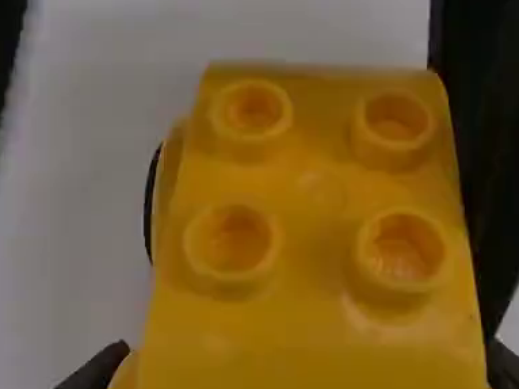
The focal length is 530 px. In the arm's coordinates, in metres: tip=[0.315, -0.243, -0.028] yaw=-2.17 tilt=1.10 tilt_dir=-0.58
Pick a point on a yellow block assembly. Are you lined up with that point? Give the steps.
Yellow block assembly: at (308, 361)
Where the gripper would land if lowered vertically: (300, 367)
Gap right in the picture ≈ 0.002 m
Gap up in the picture ≈ -0.014 m
Picture right, in the arm's axes = (cos(yaw), sin(yaw)) = (cos(-2.17), sin(-2.17)) = (-0.564, -0.826)
Picture up, in the arm's axes = (-sin(yaw), cos(yaw)) = (0.826, -0.564)
Move = gap right · picture right + gap up · picture up = 0.002 · (-0.564, -0.826) + (-0.014) · (0.826, -0.564) = (-0.013, 0.006) m
Target = tip + move = (0.315, -0.243) + (-0.013, 0.006) = (0.302, -0.237) m
Distance to move = √((-0.013)² + 0.006²) = 0.014 m
Lined up (within 0.02 m)? 0.014 < 0.02, so yes
